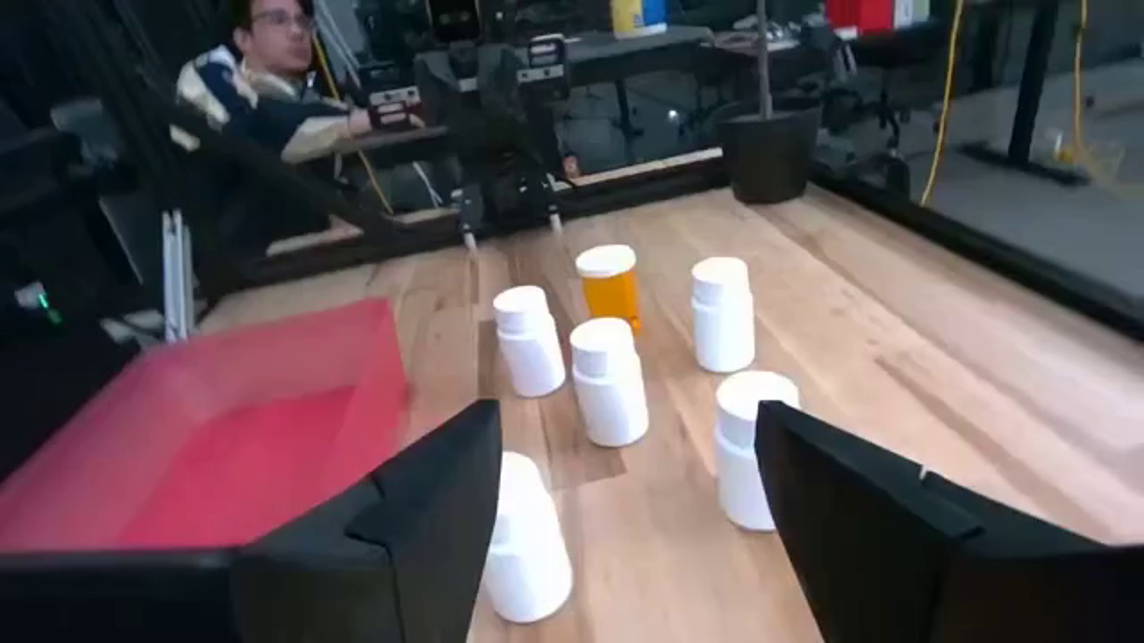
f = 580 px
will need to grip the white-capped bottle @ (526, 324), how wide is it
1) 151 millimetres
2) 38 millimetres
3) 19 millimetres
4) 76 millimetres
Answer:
2
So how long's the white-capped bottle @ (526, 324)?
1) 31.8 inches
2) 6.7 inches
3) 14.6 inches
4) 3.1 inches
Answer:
4
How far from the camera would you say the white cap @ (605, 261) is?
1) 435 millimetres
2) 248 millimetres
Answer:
1
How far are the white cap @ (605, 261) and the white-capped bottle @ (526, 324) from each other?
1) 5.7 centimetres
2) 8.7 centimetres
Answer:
2
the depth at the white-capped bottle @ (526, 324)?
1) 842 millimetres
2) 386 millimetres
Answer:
2
